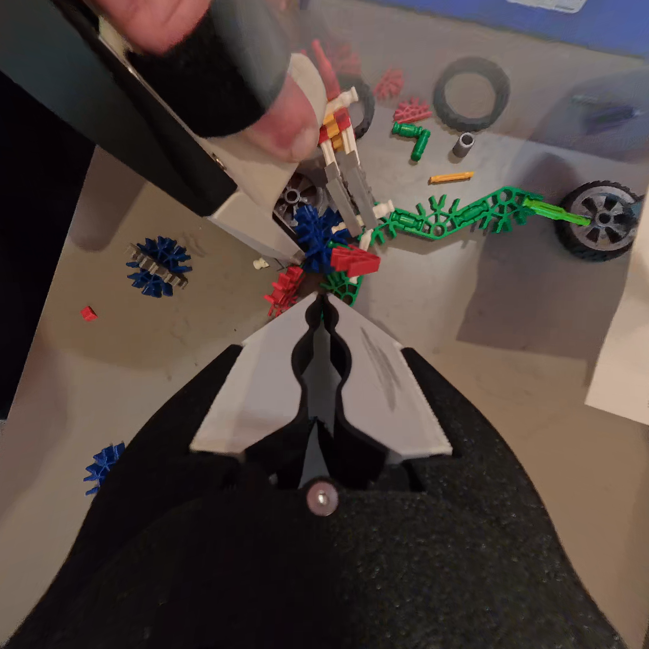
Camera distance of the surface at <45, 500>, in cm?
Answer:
16.7 cm
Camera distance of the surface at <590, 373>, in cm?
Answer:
15.6 cm
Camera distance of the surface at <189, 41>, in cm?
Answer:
6.2 cm
